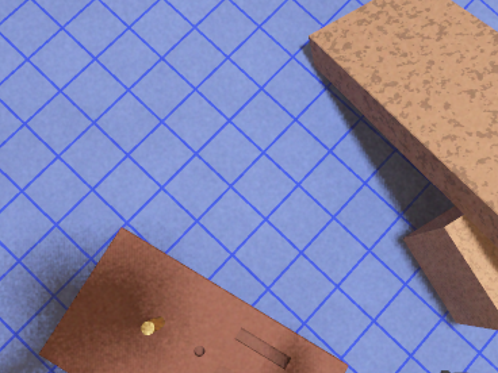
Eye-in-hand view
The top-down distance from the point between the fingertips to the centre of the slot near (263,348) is 0.7 in.
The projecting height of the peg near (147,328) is 1.6 in.
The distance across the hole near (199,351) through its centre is 0.2 in.
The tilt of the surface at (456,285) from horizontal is 90 degrees.
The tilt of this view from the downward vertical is 9 degrees.
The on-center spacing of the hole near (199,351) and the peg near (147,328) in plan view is 0.9 in.
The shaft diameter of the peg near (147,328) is 0.2 in.
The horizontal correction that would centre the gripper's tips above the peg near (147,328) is 1.3 in.
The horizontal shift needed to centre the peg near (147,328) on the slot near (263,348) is 2.0 in.
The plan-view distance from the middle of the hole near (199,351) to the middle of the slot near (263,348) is 1.2 in.
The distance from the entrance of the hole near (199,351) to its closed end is 0.3 in.
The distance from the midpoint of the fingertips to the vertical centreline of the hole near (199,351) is 0.5 in.
